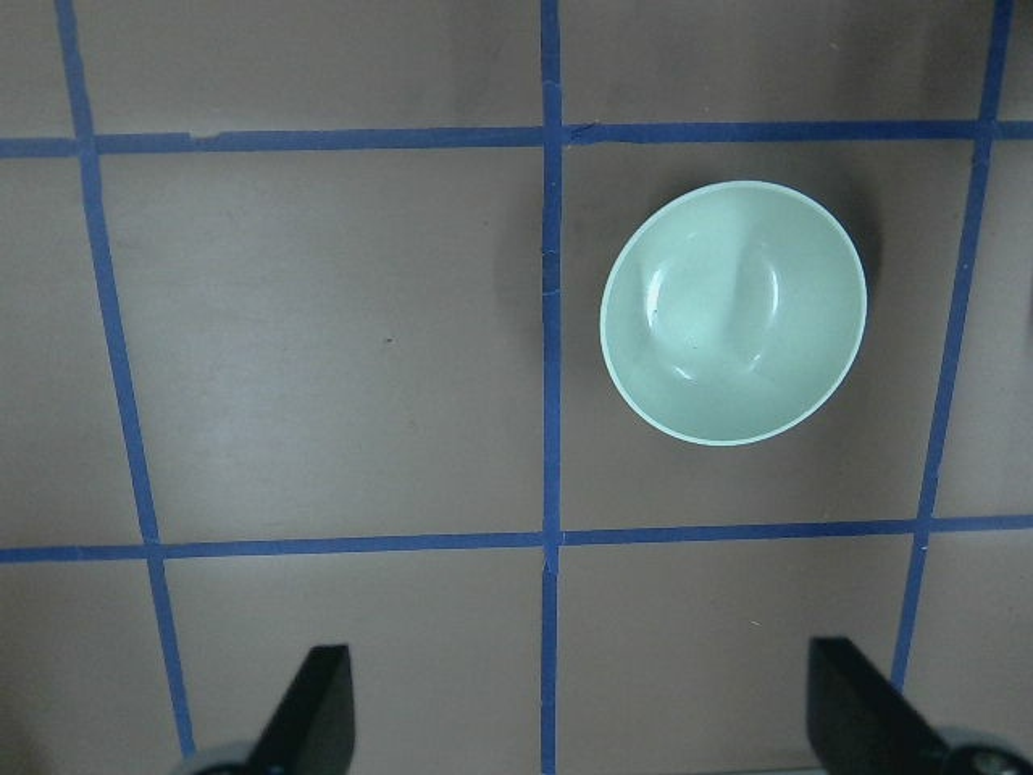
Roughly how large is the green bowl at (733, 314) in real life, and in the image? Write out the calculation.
Real size ≈ 13.4 cm
Edge pixels: (601, 313), (865, 313)
Size in the image = 865 - 601 = 264 px
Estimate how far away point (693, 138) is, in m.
0.405
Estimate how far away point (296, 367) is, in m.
0.433
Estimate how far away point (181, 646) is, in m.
0.486
